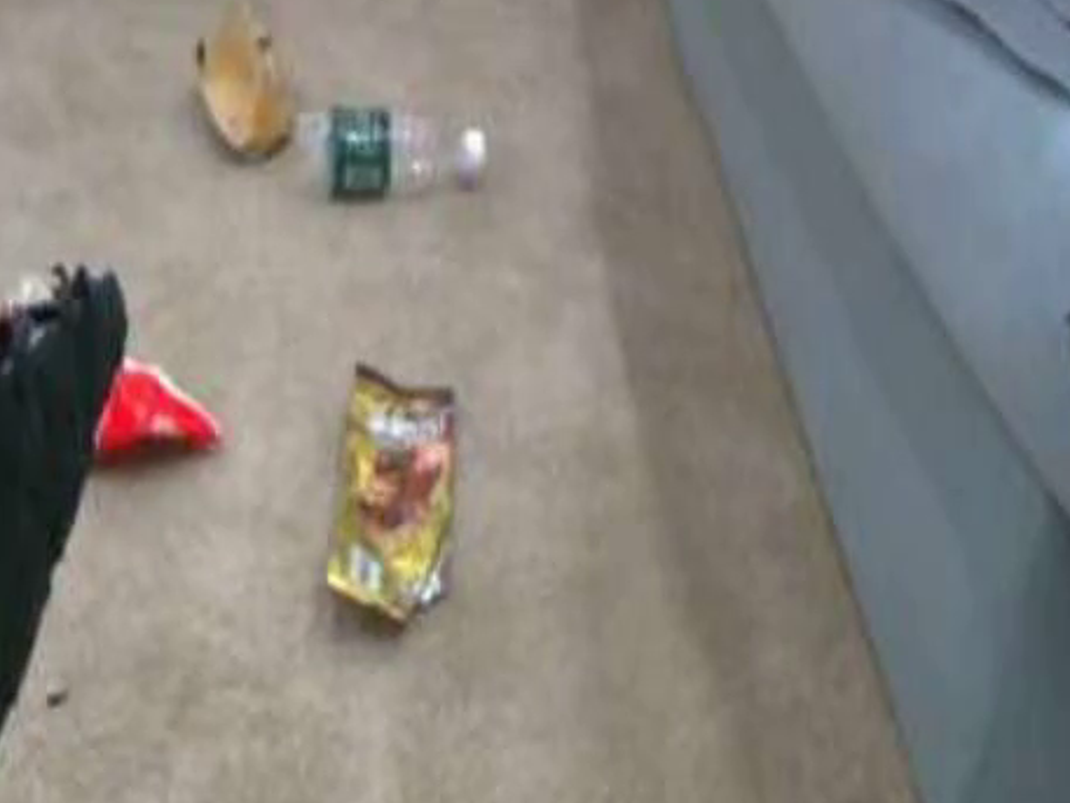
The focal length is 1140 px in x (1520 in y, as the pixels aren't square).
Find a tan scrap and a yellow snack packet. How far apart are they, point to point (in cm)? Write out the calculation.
Tan scrap: pixel (247, 90), depth ≈ 114.9 cm
Yellow snack packet: pixel (399, 492), depth ≈ 76.3 cm
Offset across the image ≈ 32.1 cm
Depth offset = 114.9 - 76.3 = 38.6 cm
Straight-line distance = sqrt(offset across the image^2 + depth offset^2) = sqrt(32.1^2 + 38.6^2) = 50.2 cm
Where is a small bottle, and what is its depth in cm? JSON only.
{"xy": [385, 151], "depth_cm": 106.9}
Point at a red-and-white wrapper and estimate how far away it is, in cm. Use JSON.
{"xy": [143, 410], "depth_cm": 75.7}
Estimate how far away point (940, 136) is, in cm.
56.4
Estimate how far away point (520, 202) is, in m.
1.118
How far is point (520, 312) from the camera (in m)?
0.965
